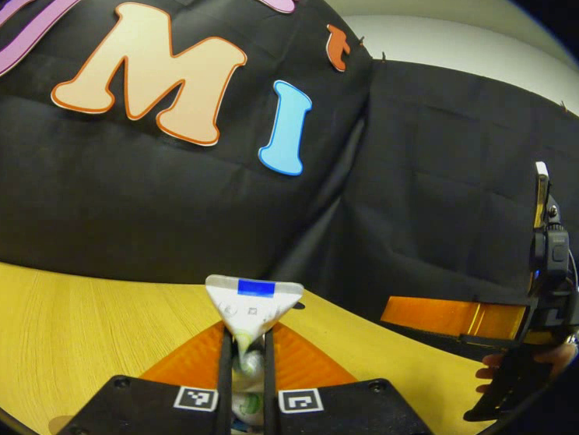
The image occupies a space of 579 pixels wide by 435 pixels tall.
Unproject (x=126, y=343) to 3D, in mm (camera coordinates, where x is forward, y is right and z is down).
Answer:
(222, -195, 179)

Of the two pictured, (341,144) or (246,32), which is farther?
(341,144)

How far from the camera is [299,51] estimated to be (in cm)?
57.1

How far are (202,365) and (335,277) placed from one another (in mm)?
801

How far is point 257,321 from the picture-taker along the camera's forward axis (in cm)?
11.2

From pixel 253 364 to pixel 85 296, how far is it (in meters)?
0.356

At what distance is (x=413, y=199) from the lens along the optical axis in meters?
0.747

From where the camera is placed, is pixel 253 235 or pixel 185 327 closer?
pixel 185 327

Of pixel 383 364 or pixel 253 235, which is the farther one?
pixel 253 235

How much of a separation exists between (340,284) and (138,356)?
0.712 m

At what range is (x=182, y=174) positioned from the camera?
0.438m

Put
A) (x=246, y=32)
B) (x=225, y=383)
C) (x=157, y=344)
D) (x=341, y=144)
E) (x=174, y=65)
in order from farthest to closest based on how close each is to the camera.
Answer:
(x=341, y=144), (x=246, y=32), (x=174, y=65), (x=157, y=344), (x=225, y=383)

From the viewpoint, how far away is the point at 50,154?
0.243m

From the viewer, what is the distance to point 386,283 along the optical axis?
2.429ft

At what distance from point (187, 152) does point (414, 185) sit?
2.256ft

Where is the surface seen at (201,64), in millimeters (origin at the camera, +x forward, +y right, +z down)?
(388, -163, -351)

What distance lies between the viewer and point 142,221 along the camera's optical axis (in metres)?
0.403

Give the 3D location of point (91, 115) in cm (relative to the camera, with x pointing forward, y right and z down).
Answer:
(27.7, -31.2, -19.3)

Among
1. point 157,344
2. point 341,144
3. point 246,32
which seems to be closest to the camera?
point 157,344

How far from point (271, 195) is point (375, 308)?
1.774ft

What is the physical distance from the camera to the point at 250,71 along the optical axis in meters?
0.480

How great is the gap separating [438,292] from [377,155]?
56.4 centimetres

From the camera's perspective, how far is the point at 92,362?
157mm
